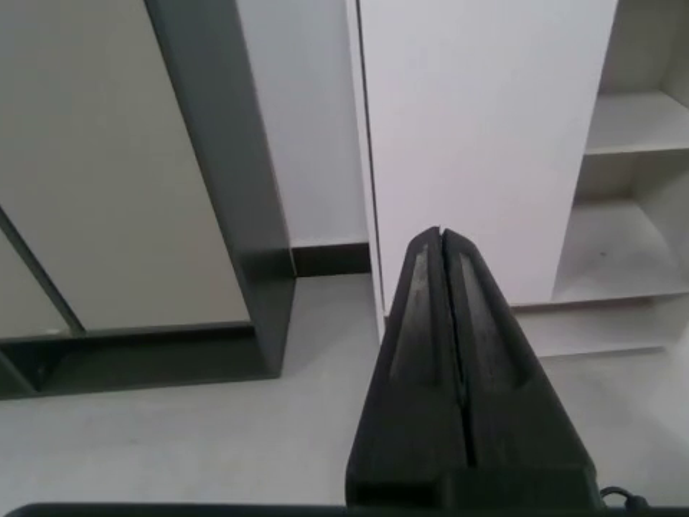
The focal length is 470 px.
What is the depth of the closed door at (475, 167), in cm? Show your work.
Real size ≈ 26.6 cm
Endpoints: (362, 167), (579, 167)
Size in pixels = 579 − 362 = 217 px
Distance from the camera = focal length × real size ÷ size in pixels = 470 × 26.6 ÷ 217 = 57.6 cm
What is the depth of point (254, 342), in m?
0.82
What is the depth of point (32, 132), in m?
0.50
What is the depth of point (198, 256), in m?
0.63
